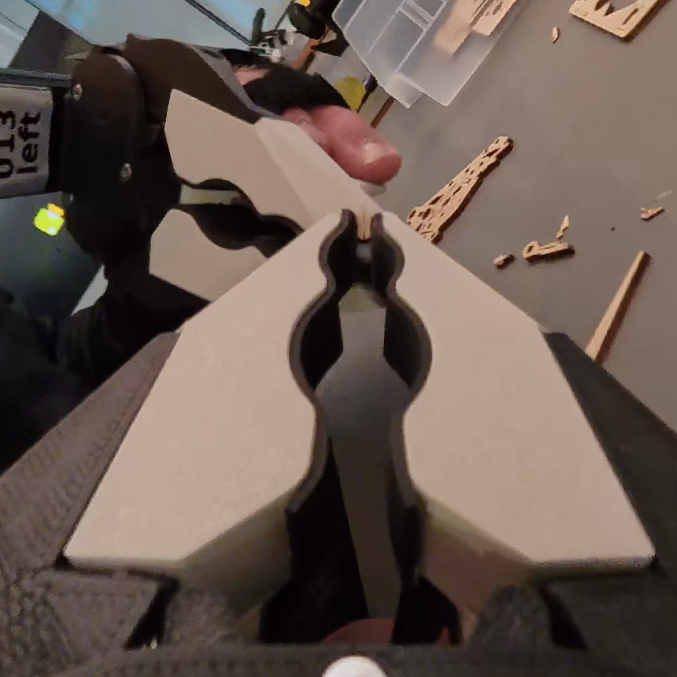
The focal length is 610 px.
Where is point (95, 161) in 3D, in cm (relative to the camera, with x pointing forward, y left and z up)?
(21.7, 8.6, 6.5)

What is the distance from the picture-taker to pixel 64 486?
0.07 meters

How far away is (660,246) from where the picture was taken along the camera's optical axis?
202mm

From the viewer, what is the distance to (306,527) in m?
0.08

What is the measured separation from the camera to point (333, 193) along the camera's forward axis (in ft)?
0.51

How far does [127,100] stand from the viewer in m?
0.20

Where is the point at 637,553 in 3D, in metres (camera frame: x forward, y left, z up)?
(0.066, -0.032, -0.022)

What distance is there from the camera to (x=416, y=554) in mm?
78

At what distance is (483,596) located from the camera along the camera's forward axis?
2.86 inches

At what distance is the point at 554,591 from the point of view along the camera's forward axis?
0.209 ft

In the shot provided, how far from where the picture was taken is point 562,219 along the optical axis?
0.26 m

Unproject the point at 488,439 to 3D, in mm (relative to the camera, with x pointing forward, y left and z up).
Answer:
(78, -19, -12)
